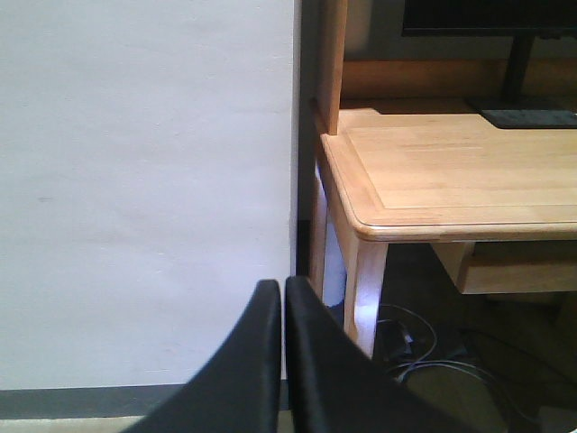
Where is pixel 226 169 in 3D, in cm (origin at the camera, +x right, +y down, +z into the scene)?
(-9.5, -4.9, 79.5)

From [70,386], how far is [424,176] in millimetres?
904

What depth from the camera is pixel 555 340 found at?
1.22 meters

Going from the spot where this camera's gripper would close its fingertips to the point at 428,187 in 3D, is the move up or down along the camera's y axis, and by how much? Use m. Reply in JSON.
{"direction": "up", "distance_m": 0.043}

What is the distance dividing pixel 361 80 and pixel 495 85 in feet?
0.86

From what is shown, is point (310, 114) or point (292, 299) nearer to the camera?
point (292, 299)

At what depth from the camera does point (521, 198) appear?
0.53m

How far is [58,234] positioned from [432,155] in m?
0.68

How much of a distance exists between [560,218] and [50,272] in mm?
852

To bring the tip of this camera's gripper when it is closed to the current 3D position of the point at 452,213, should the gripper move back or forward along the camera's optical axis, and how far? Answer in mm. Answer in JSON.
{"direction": "forward", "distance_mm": 436}

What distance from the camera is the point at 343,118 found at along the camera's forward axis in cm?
86.2

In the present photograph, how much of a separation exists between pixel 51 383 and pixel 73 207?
471 mm

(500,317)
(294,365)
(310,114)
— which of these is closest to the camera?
(294,365)

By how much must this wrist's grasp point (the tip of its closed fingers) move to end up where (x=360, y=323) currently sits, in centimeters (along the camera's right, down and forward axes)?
(11.2, 14.7, 50.7)

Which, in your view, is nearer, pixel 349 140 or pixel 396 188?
pixel 396 188

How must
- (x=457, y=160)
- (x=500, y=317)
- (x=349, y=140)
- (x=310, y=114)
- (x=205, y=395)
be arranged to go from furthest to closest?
1. (x=500, y=317)
2. (x=310, y=114)
3. (x=349, y=140)
4. (x=457, y=160)
5. (x=205, y=395)

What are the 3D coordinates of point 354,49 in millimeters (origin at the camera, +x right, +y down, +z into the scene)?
(161, -318, 969)

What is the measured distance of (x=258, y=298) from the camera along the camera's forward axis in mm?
102

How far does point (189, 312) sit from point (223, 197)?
0.937ft

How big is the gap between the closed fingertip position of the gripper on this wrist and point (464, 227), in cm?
47.0

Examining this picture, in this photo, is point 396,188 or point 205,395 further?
point 396,188

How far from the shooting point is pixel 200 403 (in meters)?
0.07

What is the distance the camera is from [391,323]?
139.9 cm

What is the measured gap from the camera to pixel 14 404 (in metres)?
1.04

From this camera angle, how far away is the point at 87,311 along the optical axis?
3.032ft

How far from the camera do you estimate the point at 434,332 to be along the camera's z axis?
54.29 inches

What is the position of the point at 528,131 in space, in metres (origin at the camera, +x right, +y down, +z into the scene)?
(0.397, -0.104, 0.723)
